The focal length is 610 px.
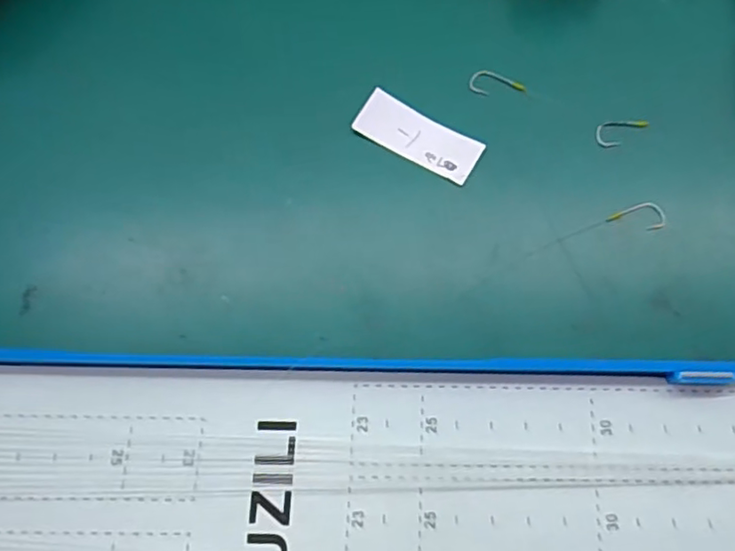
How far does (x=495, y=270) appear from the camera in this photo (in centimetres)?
20.3

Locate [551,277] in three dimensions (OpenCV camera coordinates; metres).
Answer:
(0.062, 0.001, 0.201)

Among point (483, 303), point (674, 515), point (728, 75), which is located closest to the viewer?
point (674, 515)

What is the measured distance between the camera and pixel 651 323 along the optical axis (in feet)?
0.635

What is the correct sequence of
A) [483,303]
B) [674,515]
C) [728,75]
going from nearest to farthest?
[674,515] < [483,303] < [728,75]

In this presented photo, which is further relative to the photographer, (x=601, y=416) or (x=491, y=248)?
(x=491, y=248)

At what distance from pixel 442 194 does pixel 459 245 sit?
0.020 metres

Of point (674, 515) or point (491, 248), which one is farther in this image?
point (491, 248)

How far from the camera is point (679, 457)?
0.169m

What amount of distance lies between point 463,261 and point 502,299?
18 mm

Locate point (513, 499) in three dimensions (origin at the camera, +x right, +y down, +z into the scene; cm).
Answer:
(4.1, 6.3, 17.0)

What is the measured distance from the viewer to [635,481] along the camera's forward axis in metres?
0.168

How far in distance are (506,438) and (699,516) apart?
0.058 meters

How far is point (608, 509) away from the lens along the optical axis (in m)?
0.167

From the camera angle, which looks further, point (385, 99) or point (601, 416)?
point (385, 99)

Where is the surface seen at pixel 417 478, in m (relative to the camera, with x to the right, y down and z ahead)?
(0.014, 0.058, 0.174)

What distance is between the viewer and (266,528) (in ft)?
0.572

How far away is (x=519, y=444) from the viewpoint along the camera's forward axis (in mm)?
174

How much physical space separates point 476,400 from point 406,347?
0.098 ft

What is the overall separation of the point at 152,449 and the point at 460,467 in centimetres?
8.8

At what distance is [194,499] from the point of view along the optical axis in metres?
0.178

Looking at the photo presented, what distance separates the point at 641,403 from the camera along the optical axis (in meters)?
0.174

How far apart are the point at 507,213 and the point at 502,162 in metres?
0.020
